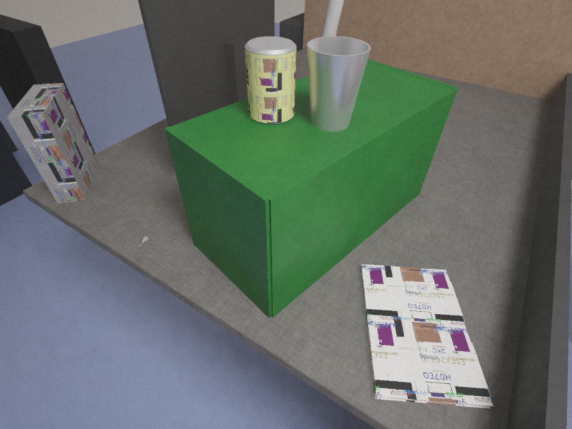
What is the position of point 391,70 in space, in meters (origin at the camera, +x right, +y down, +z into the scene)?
(0.224, -0.306, 0.714)

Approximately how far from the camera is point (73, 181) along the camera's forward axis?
749 millimetres

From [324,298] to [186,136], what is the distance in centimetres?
35.9

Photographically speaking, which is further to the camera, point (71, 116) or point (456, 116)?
point (456, 116)

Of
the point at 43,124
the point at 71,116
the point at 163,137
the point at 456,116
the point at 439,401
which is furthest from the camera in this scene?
the point at 456,116

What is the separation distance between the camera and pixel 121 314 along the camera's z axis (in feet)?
5.014

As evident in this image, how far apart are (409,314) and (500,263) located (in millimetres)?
248

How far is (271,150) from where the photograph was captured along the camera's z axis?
1.560ft

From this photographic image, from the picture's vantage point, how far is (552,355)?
42.9cm

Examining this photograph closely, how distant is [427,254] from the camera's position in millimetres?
683

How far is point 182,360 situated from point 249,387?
0.302 m

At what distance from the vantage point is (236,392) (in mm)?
1291

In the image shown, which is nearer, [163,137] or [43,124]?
[43,124]

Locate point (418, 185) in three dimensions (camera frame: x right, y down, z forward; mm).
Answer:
(309, -68, 785)

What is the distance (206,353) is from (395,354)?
1.077 metres

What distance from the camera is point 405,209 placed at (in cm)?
78.3

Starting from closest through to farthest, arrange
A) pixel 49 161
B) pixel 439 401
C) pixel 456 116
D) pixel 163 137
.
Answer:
1. pixel 439 401
2. pixel 49 161
3. pixel 163 137
4. pixel 456 116

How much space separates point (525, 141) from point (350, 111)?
821 mm

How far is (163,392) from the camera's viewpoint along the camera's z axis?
1.287 meters

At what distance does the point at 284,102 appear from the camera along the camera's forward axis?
0.507 m

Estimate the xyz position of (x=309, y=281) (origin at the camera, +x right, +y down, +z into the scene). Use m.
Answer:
(0.042, 0.120, 0.606)

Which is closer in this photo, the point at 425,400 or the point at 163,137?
the point at 425,400

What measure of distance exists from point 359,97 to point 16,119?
2.119ft
